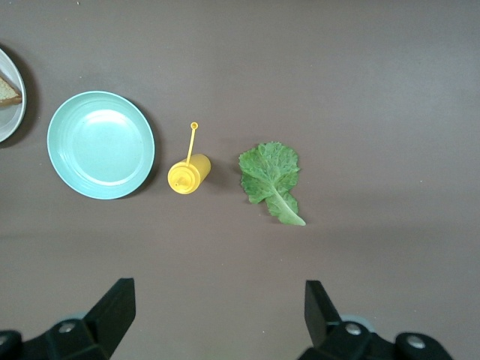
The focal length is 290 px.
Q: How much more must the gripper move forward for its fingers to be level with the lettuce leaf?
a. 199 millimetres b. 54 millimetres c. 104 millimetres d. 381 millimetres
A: d
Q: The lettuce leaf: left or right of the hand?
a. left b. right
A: b
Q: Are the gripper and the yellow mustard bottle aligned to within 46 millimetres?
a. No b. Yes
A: a
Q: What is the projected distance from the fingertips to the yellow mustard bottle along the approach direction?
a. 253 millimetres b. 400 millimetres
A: a
